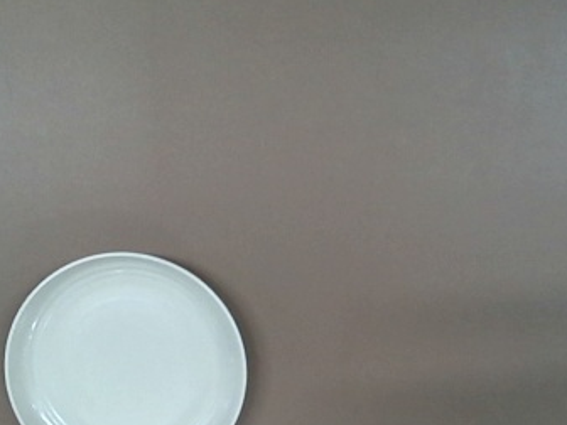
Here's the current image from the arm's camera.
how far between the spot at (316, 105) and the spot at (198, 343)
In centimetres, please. 21.6 centimetres
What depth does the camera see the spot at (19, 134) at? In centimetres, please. 52.5 centimetres
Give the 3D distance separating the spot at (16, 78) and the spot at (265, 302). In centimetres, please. 27.2 centimetres
